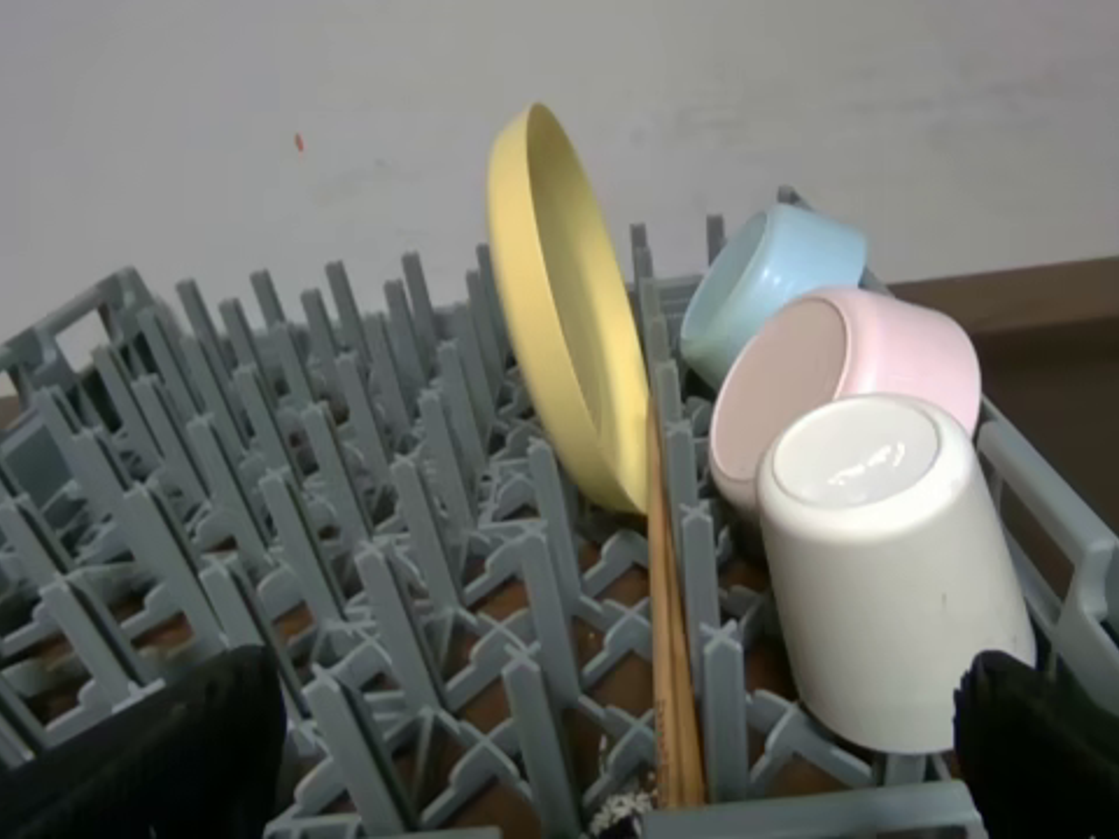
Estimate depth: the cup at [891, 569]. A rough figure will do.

19cm

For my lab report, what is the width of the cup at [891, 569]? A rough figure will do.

6cm

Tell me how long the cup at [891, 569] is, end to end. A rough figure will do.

10cm

